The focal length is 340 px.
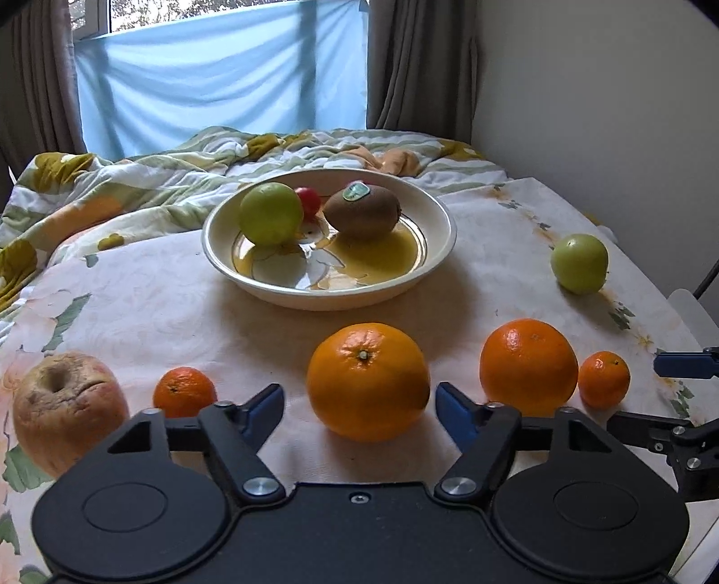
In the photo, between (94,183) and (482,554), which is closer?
(482,554)

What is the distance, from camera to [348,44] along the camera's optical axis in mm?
1093

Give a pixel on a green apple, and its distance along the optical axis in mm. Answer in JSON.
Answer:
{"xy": [270, 220], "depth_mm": 238}

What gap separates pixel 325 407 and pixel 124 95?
63.10 inches

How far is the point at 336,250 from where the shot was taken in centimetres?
26.3

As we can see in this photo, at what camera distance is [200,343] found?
0.649 ft

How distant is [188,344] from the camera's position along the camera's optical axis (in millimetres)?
197

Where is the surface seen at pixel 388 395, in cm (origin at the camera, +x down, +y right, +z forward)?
(3.4, 1.2, 13.6)

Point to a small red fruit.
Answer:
[310, 202]

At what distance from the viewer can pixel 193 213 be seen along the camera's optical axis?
2.040 ft

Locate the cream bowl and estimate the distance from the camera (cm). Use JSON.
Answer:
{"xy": [444, 225], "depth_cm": 25.2}

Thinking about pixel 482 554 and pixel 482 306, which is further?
pixel 482 306

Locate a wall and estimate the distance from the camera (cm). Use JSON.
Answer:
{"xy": [606, 112], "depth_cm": 58.0}

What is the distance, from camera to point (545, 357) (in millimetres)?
148

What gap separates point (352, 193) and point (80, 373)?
22.0 centimetres

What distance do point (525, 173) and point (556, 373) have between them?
1.097m

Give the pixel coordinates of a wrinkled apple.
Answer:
(67, 408)

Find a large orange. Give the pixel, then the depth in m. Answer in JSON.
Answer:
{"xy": [367, 381], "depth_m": 0.136}

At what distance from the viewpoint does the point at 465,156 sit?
3.194 ft

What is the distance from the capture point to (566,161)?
791 mm

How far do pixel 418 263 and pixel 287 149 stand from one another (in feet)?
2.900

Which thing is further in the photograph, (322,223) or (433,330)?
(322,223)

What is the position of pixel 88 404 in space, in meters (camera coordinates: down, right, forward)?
(0.040, -0.118, 0.106)
